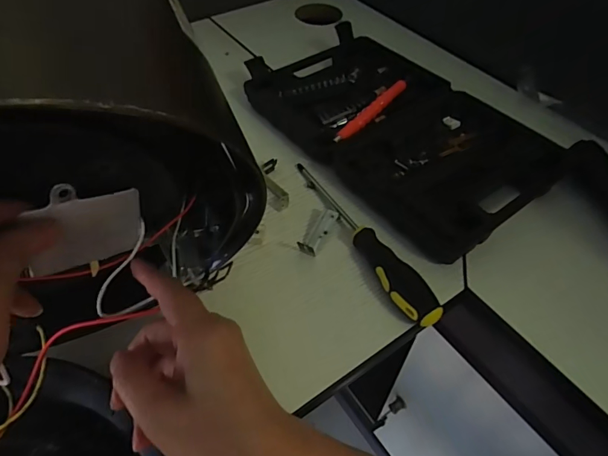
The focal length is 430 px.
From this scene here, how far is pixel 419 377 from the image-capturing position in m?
0.609

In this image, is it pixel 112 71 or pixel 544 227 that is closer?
pixel 112 71

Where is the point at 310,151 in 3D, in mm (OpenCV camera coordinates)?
(8, -84, 468)

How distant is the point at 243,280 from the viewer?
385 millimetres

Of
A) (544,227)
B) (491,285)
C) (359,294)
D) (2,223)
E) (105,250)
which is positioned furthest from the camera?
(491,285)

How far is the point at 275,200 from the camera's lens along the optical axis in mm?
440

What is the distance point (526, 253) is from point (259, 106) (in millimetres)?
353

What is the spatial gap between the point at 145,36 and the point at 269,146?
0.267m

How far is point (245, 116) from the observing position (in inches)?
20.79

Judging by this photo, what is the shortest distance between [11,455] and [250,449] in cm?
18.6

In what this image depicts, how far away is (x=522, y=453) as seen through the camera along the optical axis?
48.4 centimetres

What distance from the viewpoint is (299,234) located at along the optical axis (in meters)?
0.415

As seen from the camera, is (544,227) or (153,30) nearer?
(153,30)

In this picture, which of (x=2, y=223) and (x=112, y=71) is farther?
(x=112, y=71)

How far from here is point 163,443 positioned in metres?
0.199

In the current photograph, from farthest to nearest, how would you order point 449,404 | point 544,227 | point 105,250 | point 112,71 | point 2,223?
point 449,404, point 544,227, point 105,250, point 112,71, point 2,223

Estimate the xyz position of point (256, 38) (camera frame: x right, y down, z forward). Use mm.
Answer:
(-77, -303, 679)

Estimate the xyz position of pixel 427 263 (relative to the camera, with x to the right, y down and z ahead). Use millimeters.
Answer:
(116, 33, 397)

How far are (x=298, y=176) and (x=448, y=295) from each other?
19.8cm

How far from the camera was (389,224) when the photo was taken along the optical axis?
16.42 inches

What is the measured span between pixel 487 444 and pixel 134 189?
530mm

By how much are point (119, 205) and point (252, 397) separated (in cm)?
12.9

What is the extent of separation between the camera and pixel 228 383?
210mm
